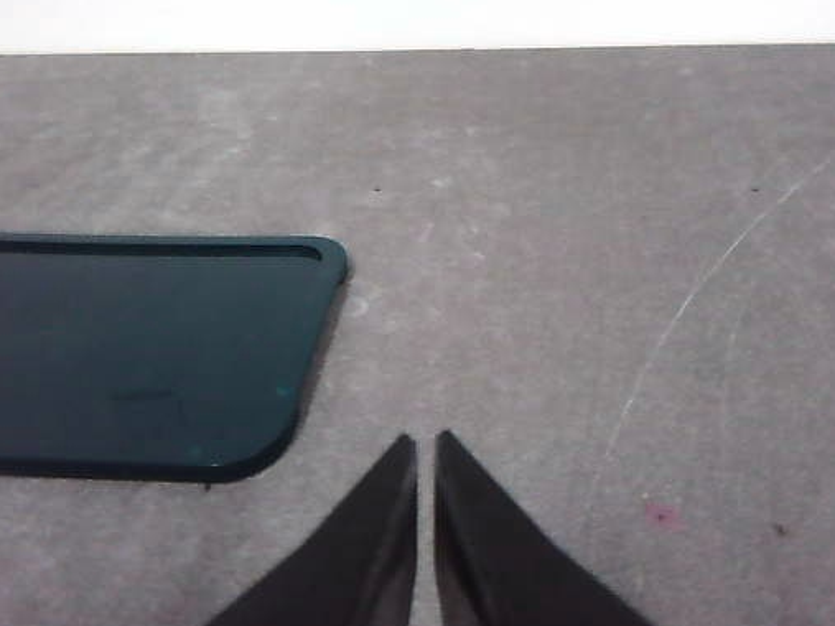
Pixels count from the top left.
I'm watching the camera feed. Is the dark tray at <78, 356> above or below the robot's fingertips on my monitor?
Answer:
Above
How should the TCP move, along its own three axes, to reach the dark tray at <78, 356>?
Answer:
Left by 153 millimeters / down by 79 millimeters / forward by 192 millimeters
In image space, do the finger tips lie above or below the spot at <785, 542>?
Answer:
Above
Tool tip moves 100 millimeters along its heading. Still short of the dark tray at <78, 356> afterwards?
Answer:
Yes
